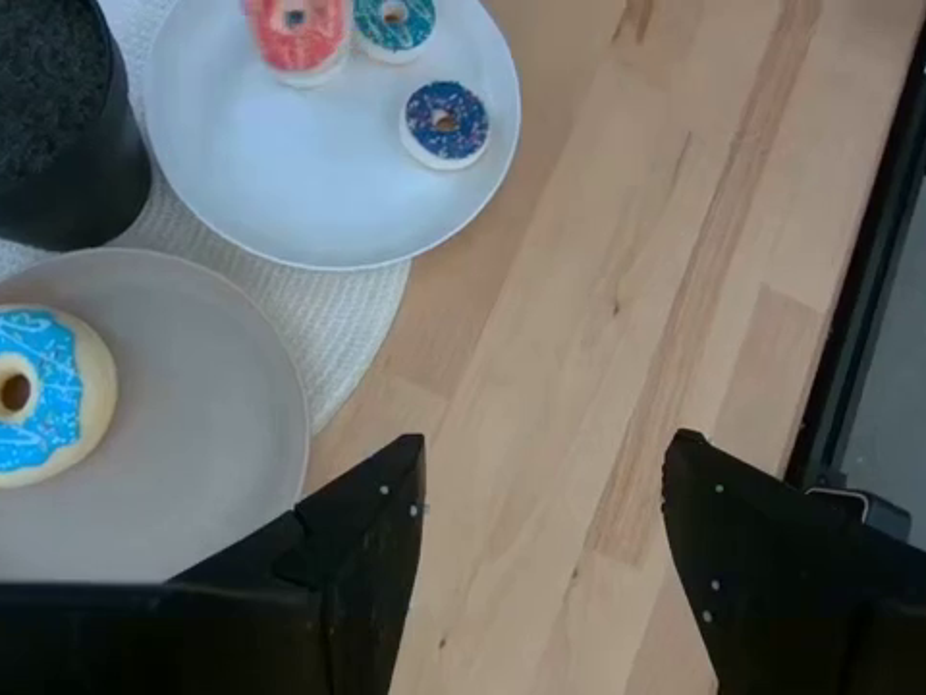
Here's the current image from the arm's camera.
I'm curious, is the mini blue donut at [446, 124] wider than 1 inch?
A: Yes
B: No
A
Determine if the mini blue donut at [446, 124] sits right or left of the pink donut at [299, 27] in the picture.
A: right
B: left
A
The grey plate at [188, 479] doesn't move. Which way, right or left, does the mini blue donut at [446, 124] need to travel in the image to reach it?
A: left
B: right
A
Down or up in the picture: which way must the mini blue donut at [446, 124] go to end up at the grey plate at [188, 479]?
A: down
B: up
A
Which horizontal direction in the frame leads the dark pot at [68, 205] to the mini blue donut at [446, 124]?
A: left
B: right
B
